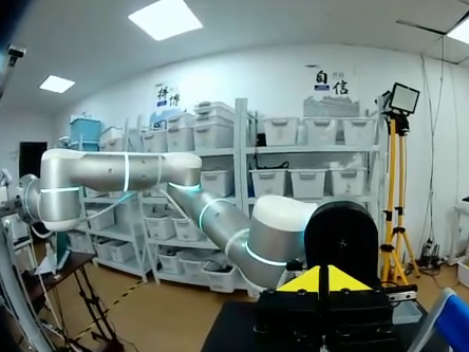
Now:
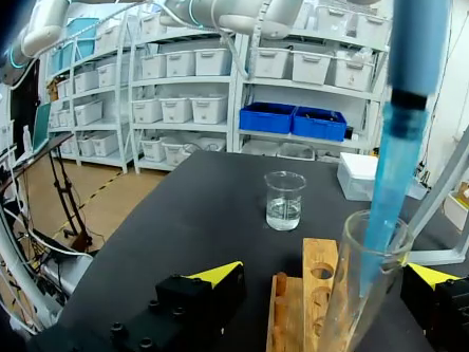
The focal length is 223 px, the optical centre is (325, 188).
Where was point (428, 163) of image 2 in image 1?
[436, 236]
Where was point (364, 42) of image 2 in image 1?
[353, 147]
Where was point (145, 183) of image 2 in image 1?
[167, 293]
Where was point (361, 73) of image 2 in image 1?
[356, 179]
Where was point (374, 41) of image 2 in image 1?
[362, 143]
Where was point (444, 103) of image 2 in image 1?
[438, 178]
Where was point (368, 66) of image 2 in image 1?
[361, 170]
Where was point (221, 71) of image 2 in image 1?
[225, 192]
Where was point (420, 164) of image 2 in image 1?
[428, 241]
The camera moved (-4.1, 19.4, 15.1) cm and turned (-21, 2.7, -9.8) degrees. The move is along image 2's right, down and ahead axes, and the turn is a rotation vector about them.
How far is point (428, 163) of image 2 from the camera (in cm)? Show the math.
Match in image 1: (436, 236)
Lens distortion: too large to triangulate
Depth ≈ 256.5 cm
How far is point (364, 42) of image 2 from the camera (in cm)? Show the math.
Match in image 1: (353, 147)
Lens distortion: too large to triangulate
Depth ≈ 141.4 cm
